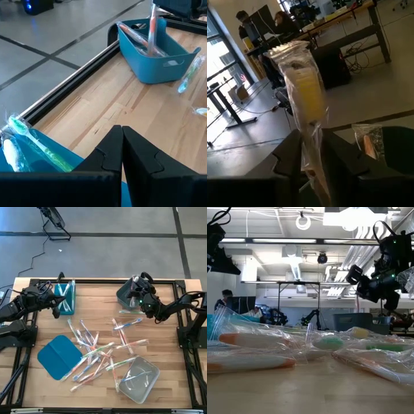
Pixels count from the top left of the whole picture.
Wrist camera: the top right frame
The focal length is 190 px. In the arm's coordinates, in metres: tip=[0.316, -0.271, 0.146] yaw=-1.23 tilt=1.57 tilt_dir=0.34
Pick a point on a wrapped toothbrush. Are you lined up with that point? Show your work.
Wrapped toothbrush: at (305, 98)
Where the gripper would land, going straight down: (313, 134)
Error right in the image ≈ 0.007 m (as if seen from straight overhead; perspective puts the point's pixel left of the landing spot)
Error up in the image ≈ -0.001 m
Image right, in the arm's axes = (cos(yaw), sin(yaw)) = (cos(-1.23), sin(-1.23)) = (0.334, -0.942)
Image up, in the arm's axes = (-sin(yaw), cos(yaw)) = (0.942, 0.334)
Move = error right * image right + error up * image up = 0.007 * (0.334, -0.942) + (-0.001) * (0.942, 0.334) = (0.001, -0.007) m
New position = tip + move = (0.316, -0.271) + (0.001, -0.007) = (0.317, -0.278) m
Distance to move = sqrt(0.001^2 + (-0.007)^2) = 0.007 m
Lined up (within 0.02 m)? 0.007 < 0.02, so yes
